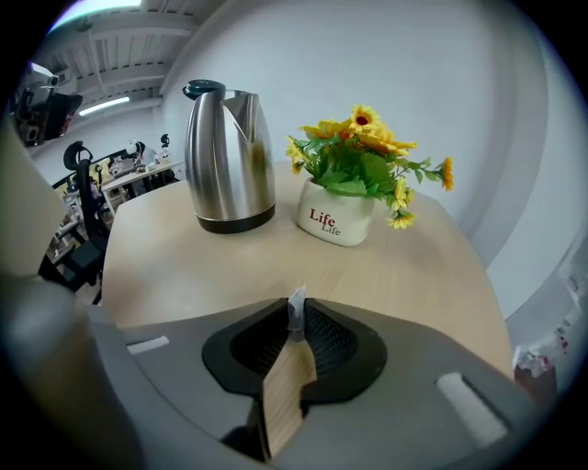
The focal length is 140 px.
Q: Which one's further back, the spot at pixel (x=370, y=218) or the spot at pixel (x=320, y=277)?
A) the spot at pixel (x=320, y=277) B) the spot at pixel (x=370, y=218)
A: B)
Q: depth of the spot at pixel (x=277, y=212)
A) 11 inches B) 7 inches
A: A)
Q: Depth estimate for the spot at pixel (x=256, y=290), please. Measure in inches. Roughly is fine.
A: 5 inches
Q: Say the depth of the spot at pixel (x=201, y=258).
A) 6 inches B) 3 inches C) 13 inches
A: A)
Q: Quick one: the spot at pixel (x=182, y=207) or the spot at pixel (x=412, y=279), which is farther out from the camera?
A) the spot at pixel (x=182, y=207) B) the spot at pixel (x=412, y=279)
A: A)
Q: If you measured straight from the spot at pixel (x=201, y=258) to the spot at pixel (x=370, y=218) with a ruler, what would you get?
A) 2 inches B) 5 inches C) 19 inches D) 9 inches
A: D)
Q: how far is it the spot at pixel (x=412, y=279) to the spot at pixel (x=277, y=212)
A) 21 inches B) 10 inches
A: B)
